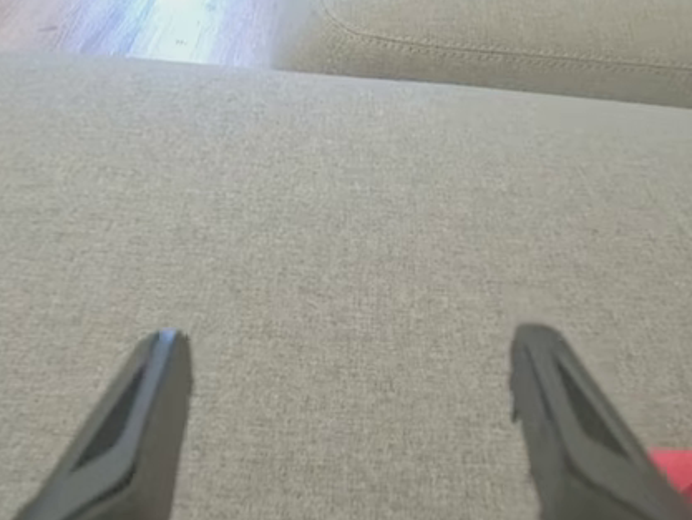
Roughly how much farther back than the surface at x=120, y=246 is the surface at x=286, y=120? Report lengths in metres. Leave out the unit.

0.096

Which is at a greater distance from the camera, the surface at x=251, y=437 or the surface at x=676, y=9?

surface at x=676, y=9

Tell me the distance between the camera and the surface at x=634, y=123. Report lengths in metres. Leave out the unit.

0.419

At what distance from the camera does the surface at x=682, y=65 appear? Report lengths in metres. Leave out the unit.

0.620

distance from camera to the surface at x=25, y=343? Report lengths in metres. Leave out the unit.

0.247

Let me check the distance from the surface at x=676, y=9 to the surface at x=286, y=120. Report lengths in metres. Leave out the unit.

0.423

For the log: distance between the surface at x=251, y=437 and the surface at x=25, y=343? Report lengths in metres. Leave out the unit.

0.079

